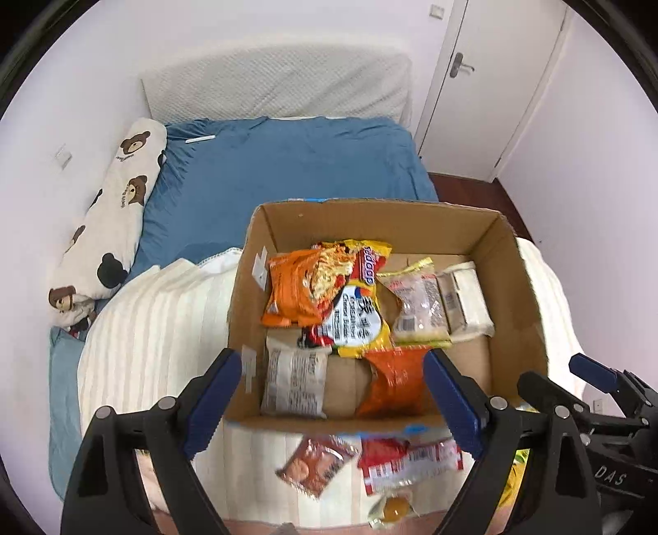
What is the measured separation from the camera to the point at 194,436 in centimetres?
6.3

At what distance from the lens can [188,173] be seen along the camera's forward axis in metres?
0.932

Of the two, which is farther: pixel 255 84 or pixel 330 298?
pixel 255 84

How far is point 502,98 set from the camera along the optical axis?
3.173ft

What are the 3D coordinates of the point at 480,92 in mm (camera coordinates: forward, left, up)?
(971, -889, 1128)

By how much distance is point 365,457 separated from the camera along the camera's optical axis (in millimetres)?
232

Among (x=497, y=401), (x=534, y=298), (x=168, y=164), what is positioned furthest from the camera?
(x=168, y=164)

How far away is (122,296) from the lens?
303 mm

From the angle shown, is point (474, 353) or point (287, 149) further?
point (287, 149)

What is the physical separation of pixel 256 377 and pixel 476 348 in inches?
10.62

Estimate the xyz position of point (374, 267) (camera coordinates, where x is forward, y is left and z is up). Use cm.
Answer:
(29.3, -5.1, 1.8)

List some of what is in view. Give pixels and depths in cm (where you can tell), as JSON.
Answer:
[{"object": "yellow noodle pack", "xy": [358, 312], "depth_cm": 27.1}, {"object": "small orange pouch", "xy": [394, 381], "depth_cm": 24.0}, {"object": "clear packet", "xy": [419, 305]}, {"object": "white pack", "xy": [469, 295], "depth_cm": 28.2}, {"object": "orange bag", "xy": [288, 288], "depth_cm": 27.4}, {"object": "striped blanket", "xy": [156, 330], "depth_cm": 27.8}]

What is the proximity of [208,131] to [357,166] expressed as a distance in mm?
806

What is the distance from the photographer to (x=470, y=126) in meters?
1.208

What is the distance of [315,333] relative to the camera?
0.273 meters

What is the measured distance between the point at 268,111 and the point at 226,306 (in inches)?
51.00

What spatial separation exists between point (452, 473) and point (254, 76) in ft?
5.147

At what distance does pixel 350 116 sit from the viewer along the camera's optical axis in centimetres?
120.4
